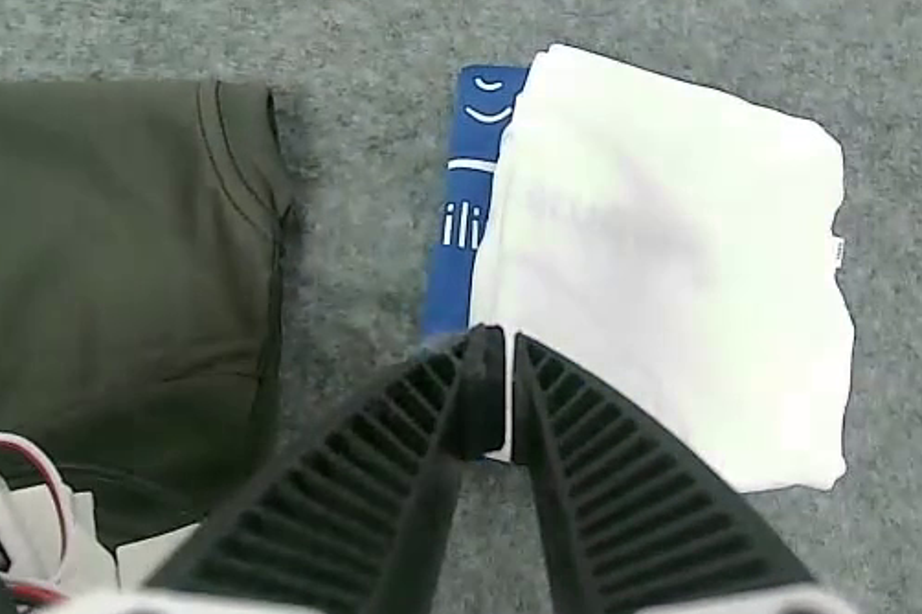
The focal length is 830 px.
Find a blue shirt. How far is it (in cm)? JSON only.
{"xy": [480, 142], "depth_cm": 35.1}
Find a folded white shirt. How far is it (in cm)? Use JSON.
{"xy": [676, 272], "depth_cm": 31.9}
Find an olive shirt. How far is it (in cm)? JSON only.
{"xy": [89, 250], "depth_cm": 31.7}
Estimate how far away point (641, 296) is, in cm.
31.6
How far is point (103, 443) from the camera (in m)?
0.294
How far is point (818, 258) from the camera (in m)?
0.321
